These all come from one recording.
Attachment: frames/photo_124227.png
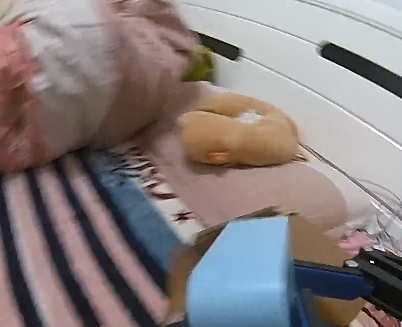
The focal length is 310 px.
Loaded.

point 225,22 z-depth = 114 centimeters
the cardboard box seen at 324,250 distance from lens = 34 centimeters
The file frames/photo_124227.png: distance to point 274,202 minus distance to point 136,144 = -24 centimeters
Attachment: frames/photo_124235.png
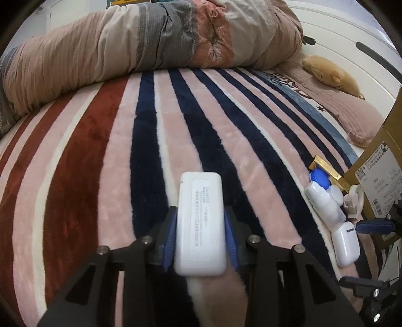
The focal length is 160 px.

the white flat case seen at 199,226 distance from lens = 10 centimeters
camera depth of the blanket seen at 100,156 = 15 centimeters
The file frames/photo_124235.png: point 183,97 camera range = 25 centimeters
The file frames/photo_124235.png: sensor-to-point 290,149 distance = 18 centimeters
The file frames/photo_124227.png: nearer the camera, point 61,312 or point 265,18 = Point 61,312
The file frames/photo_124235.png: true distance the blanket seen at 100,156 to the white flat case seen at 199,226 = 13 centimeters
